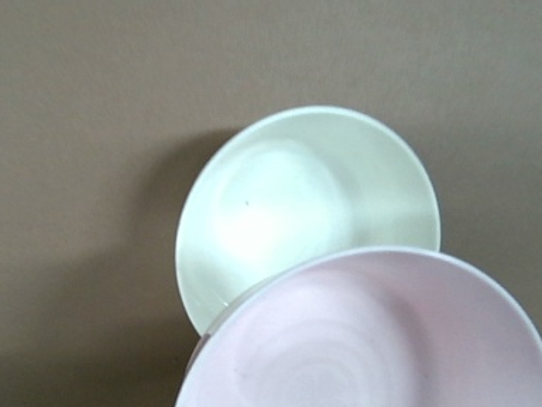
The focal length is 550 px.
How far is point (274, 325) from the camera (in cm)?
18.6
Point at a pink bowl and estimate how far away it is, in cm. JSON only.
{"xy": [381, 404], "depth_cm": 19.2}
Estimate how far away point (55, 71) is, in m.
0.232
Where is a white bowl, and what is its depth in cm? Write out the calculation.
Pixel: (297, 207)
Endpoints: (176, 246), (417, 160)
Apparent size = sqrt((417 - 176)^2 + (246 - 160)^2) = 256 px
Actual size ≈ 11.2 cm
Distance = focal length * actual size / apparent size = 550 * 11.2 / 256 = 24.1 cm
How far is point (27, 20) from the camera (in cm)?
22.5
